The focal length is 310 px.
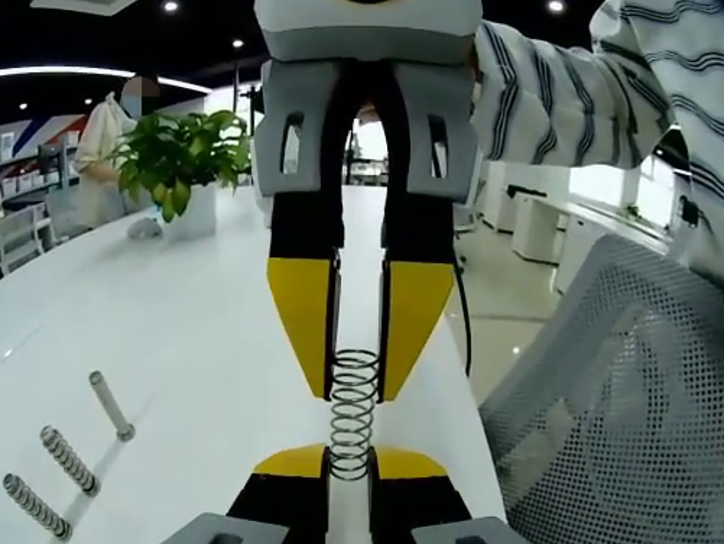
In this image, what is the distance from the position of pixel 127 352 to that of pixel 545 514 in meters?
0.404

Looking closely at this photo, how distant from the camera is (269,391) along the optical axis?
0.225m

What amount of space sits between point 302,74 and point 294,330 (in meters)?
0.095

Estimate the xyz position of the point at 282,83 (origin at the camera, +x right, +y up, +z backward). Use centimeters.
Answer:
(-3.0, 7.3, -9.9)

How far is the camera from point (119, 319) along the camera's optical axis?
305mm

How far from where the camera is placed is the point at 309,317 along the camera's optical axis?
92mm

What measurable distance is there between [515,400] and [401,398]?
0.298 feet

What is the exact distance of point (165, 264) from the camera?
19.31 inches

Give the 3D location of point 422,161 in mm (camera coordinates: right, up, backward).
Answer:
(20, 38, -98)

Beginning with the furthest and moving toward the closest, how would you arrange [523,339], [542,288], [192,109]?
[192,109]
[542,288]
[523,339]

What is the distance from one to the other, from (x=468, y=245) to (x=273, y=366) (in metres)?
3.816

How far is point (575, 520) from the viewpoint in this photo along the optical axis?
0.106 metres

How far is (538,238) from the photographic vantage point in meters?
3.164

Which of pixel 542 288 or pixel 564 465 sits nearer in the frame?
pixel 564 465

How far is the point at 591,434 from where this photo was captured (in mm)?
137

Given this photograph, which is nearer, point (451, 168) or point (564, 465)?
point (451, 168)

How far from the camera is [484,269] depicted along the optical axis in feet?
9.777

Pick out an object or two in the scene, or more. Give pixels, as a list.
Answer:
- end pin [35,505]
